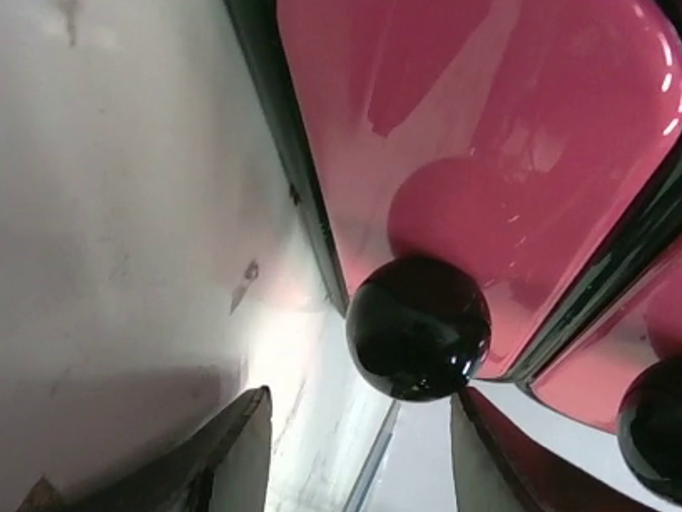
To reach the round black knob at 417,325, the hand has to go right.
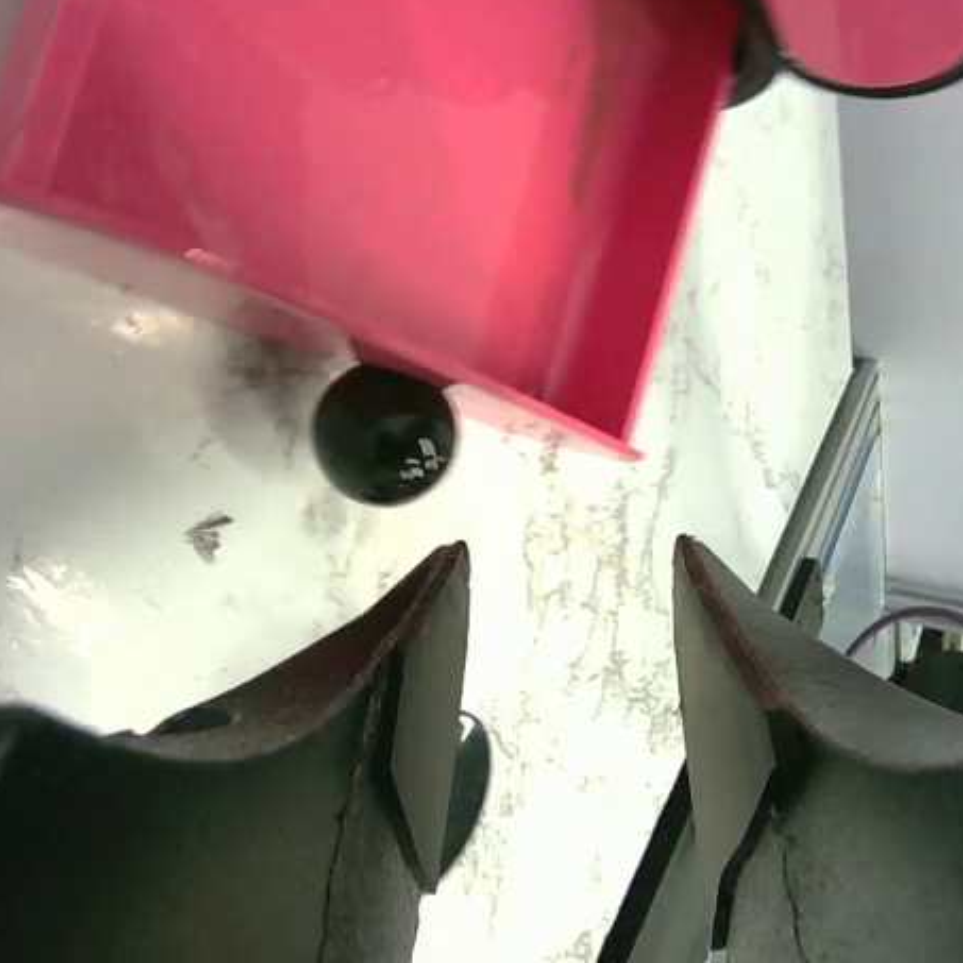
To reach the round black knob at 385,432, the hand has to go left.
